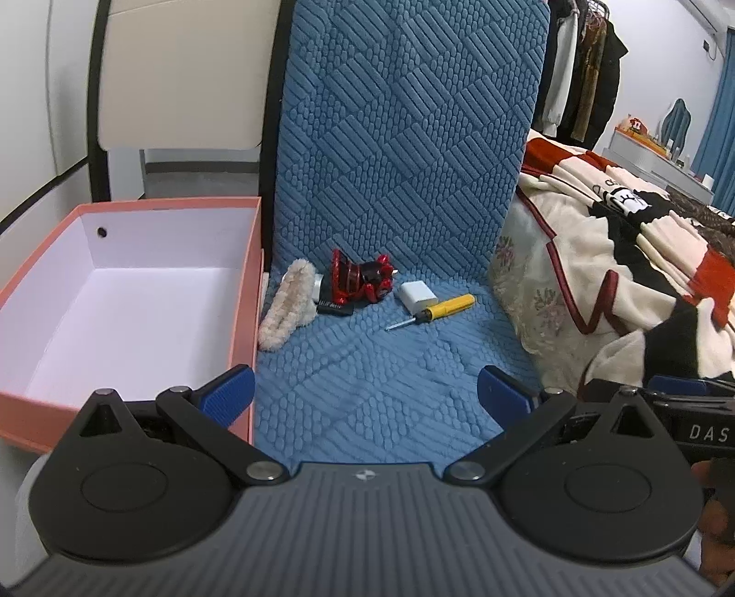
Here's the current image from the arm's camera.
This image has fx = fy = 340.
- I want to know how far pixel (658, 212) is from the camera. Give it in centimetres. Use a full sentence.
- The range from the camera to pixel (658, 212) is 45.4 cm.
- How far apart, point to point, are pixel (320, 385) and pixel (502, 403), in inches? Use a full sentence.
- The actual distance between pixel (320, 385) and pixel (502, 403) is close to 10.5 in.
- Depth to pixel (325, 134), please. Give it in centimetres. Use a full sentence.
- Pixel (325, 134) appears at a camera distance of 41.1 cm.
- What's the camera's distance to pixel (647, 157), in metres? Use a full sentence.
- The distance from the camera to pixel (647, 157) is 1.527 m.
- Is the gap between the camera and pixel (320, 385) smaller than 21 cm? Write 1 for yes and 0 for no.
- 0
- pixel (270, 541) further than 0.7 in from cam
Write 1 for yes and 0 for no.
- 1
